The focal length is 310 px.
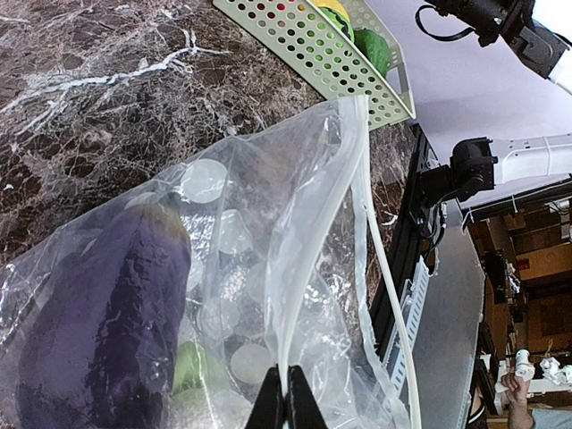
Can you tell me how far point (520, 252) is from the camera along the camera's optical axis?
3.863 meters

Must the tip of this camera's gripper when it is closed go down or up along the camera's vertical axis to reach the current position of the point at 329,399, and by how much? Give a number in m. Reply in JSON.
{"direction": "down", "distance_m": 0.120}

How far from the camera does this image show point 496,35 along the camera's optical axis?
0.815 feet

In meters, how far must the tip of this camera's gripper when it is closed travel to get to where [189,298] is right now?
0.117

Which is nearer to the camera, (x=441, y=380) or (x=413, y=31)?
(x=441, y=380)

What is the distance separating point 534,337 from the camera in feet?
10.349

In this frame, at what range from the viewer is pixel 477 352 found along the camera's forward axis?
63.3cm

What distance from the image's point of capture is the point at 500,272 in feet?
8.990

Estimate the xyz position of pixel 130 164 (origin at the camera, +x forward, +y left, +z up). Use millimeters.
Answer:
(188, 99, 34)

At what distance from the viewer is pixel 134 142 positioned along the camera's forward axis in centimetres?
19.3

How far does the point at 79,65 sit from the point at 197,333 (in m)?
0.208

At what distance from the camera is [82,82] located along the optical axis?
172 mm

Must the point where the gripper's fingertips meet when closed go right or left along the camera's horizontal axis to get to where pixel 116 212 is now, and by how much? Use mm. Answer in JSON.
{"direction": "left", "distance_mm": 101}

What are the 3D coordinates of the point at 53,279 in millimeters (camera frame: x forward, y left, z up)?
(138, 127, -36)

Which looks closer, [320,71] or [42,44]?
[42,44]

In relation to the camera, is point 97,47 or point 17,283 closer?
point 17,283

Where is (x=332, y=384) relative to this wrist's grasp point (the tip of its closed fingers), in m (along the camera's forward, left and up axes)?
(0.169, -0.050, -0.108)

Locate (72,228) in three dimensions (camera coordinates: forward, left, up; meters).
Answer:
(0.150, 0.119, -0.007)

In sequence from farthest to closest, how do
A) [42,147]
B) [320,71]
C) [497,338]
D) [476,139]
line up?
[497,338]
[476,139]
[320,71]
[42,147]

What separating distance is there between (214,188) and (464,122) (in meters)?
0.642

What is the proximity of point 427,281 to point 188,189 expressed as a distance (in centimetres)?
41.7

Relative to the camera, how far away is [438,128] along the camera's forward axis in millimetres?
642

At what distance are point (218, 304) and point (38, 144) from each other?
0.160m

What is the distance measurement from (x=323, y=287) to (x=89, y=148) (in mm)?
232

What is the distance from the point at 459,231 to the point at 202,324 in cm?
69.9

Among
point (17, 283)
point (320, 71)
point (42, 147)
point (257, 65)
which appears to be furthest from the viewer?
point (320, 71)

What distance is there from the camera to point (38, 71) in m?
0.149
